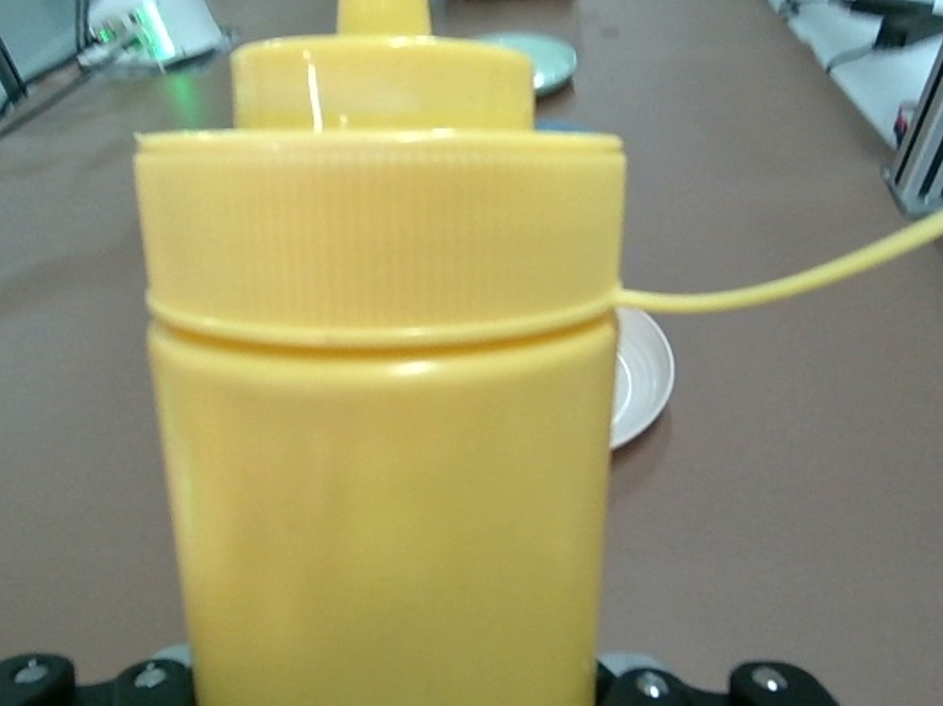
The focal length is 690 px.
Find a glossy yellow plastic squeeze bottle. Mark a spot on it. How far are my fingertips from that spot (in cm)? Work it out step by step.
Where the fingertips would meet: pixel (418, 610), depth ≈ 16.4 cm
Glossy yellow plastic squeeze bottle: pixel (382, 262), depth ≈ 6.6 cm
Forward = object depth − fingertip depth = 6.6 − 16.4 = -9.8 cm
Right of the fingertips ≈ 0.3 cm
Down from the fingertips ≈ -6.9 cm
Total distance = √(forward² + right² + down²) = √((-9.8)² + 0.3² + (-6.9)²) = 12.0 cm
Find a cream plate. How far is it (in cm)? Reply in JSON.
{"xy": [644, 369], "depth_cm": 53.6}
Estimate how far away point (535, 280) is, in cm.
7.2
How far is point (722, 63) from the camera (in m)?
0.997
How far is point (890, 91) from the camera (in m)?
0.898
